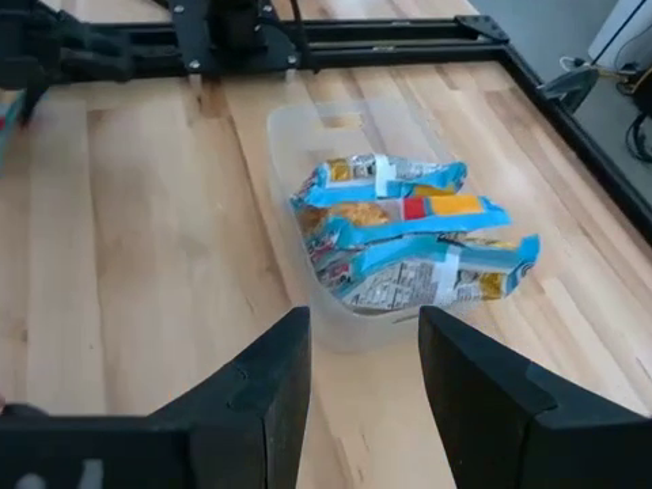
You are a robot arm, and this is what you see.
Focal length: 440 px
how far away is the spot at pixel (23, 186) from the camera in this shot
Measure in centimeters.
about 36.7 centimeters
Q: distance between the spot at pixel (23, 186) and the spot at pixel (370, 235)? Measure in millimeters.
about 305 millimeters
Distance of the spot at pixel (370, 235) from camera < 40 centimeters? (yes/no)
yes
